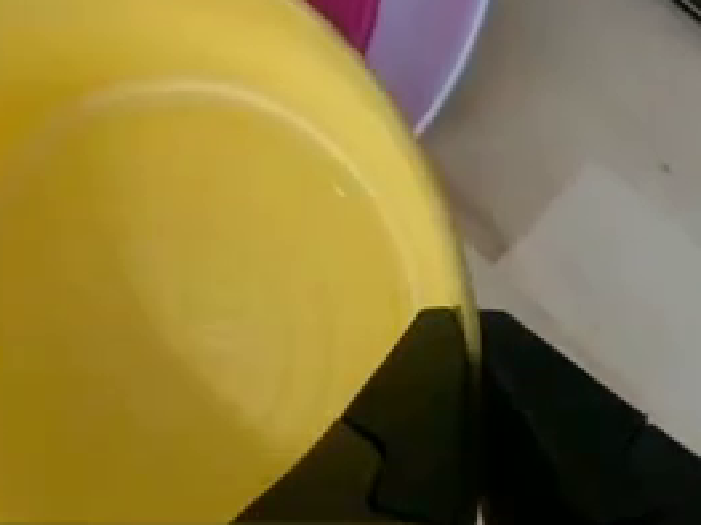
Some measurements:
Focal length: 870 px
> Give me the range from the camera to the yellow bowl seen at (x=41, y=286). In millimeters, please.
152
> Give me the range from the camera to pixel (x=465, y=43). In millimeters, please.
202
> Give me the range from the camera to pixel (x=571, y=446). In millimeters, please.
71
